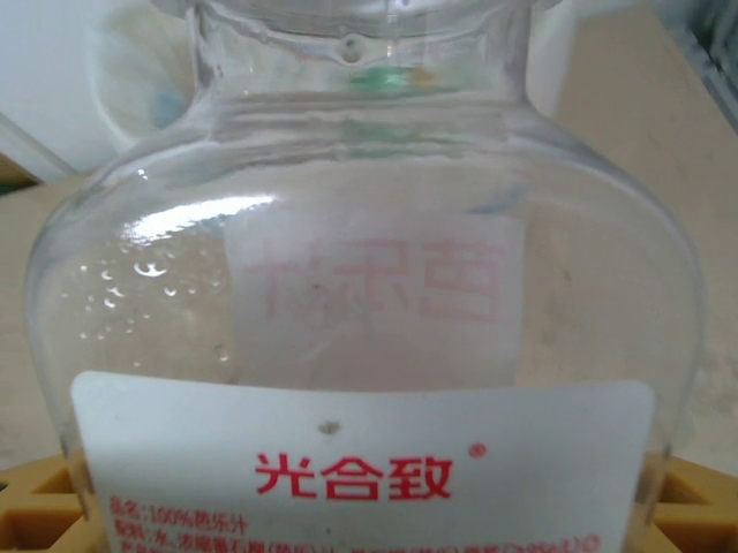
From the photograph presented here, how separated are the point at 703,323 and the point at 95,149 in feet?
2.65

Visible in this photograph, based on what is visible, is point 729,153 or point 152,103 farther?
point 729,153

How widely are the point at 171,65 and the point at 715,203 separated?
0.48m

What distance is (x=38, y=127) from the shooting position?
0.65m

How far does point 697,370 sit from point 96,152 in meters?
0.81

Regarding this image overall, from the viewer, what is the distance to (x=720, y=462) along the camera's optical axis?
0.34 metres

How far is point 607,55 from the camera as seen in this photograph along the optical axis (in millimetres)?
533

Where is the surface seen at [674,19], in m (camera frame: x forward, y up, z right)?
(0.573, 0.324, 0.391)

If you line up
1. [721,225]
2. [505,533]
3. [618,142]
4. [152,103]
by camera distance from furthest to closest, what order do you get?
[618,142]
[721,225]
[152,103]
[505,533]

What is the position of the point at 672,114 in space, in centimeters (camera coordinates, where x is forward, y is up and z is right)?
(47.8, 16.9, 32.5)

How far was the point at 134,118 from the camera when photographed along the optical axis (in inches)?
8.96

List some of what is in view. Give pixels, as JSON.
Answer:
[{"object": "clear bottle", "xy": [358, 288]}]

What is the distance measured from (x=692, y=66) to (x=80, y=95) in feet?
2.47

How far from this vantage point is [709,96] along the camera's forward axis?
0.48m

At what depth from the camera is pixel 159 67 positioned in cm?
26.6

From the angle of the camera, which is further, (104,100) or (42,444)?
(42,444)

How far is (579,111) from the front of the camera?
50.9cm

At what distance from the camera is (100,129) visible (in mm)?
661
